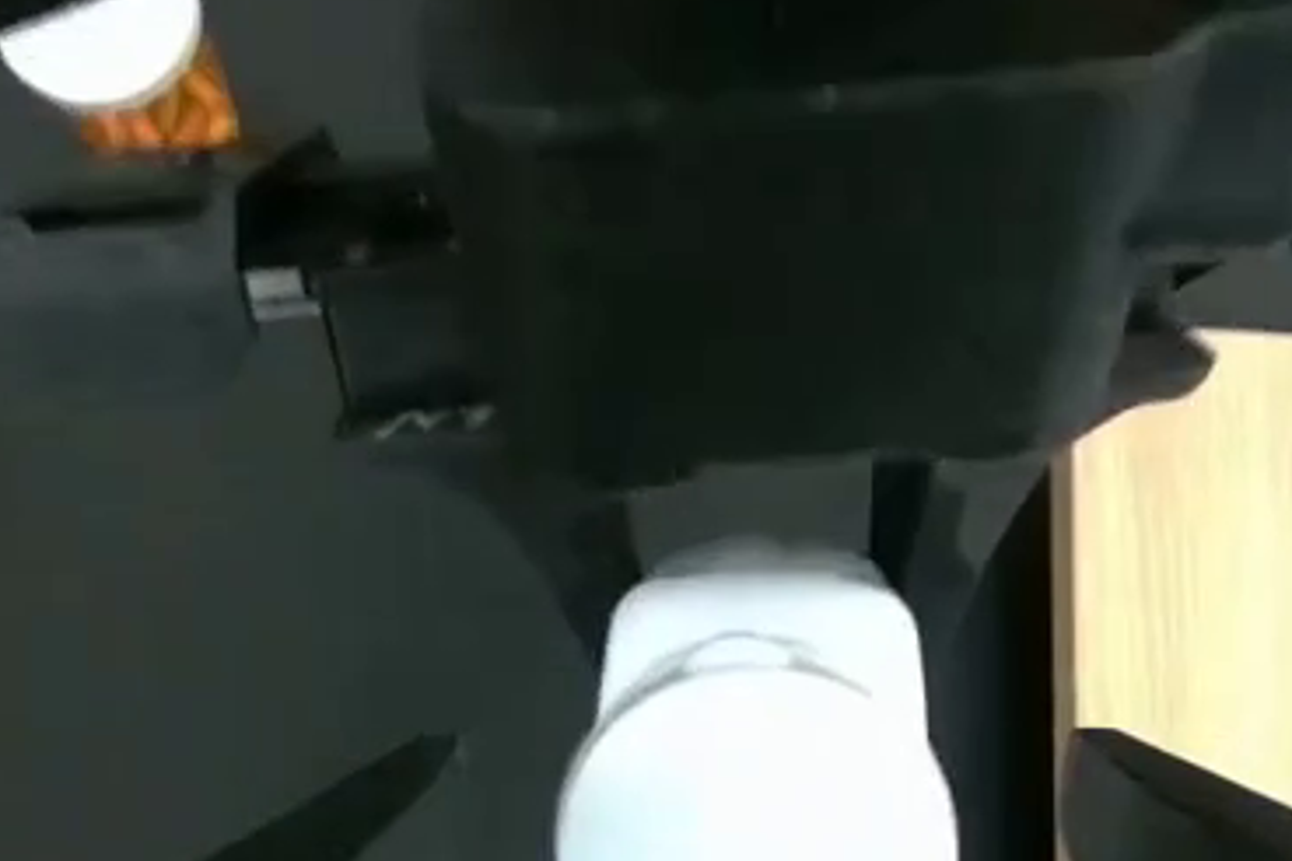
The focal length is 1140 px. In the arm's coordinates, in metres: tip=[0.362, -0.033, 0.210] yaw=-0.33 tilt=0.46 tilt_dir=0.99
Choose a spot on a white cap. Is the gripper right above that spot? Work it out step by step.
White cap: pixel (751, 834)
Where the gripper would land: (763, 772)
Offset right in the image ≈ -0.001 m
Offset up in the image ≈ -0.006 m
Image right, in the arm's axes = (cos(yaw), sin(yaw)) = (cos(-0.33), sin(-0.33)) = (0.946, -0.324)
Image up, in the arm's axes = (-sin(yaw), cos(yaw)) = (0.324, 0.946)
Move = offset right × image right + offset up × image up = -0.001 × (0.946, -0.324) + (-0.006) × (0.324, 0.946) = (-0.003, -0.005) m
New position = tip + move = (0.362, -0.033) + (-0.003, -0.005) = (0.359, -0.038) m
Length of the move = √((-0.003)² + (-0.005)²) = 0.006 m
Lined up (within 0.02 m)? 0.006 < 0.02, so yes
